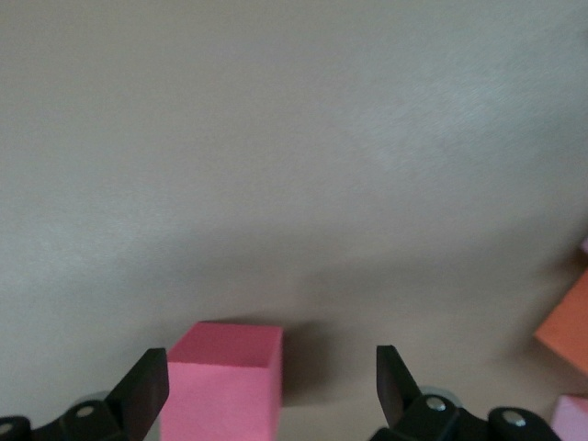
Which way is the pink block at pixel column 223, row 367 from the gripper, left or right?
left

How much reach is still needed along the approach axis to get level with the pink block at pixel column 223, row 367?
approximately 17 millimeters

